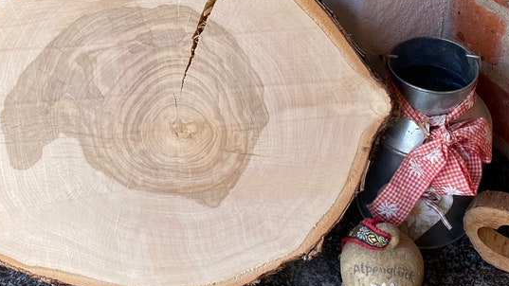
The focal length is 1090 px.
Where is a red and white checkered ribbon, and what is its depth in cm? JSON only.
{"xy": [436, 160], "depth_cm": 96.3}
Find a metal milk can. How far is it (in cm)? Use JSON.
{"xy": [424, 111], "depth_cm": 97.1}
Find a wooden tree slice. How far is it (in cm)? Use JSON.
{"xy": [150, 115], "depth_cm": 89.8}
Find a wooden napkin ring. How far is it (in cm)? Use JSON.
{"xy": [501, 244], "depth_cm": 102.2}
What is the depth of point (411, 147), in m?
0.974
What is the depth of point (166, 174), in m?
0.911
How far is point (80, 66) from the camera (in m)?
0.885
